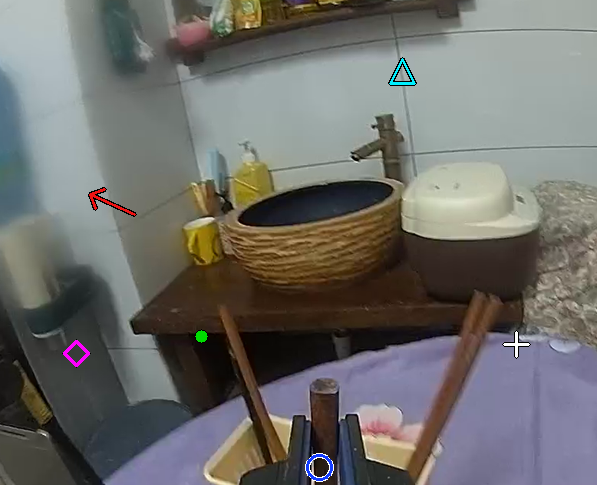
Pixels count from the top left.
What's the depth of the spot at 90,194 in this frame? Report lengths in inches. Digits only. 37.6
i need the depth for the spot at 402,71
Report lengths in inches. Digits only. 42.4
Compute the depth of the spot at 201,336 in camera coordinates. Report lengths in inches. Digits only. 39.6
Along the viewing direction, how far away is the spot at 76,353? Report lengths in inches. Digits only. 39.0
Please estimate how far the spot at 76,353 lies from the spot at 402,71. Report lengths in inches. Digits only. 40.1
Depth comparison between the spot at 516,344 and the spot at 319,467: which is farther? spot at 516,344
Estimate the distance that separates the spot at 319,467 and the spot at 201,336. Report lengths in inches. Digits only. 36.6
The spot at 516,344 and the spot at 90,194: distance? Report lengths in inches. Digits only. 34.2
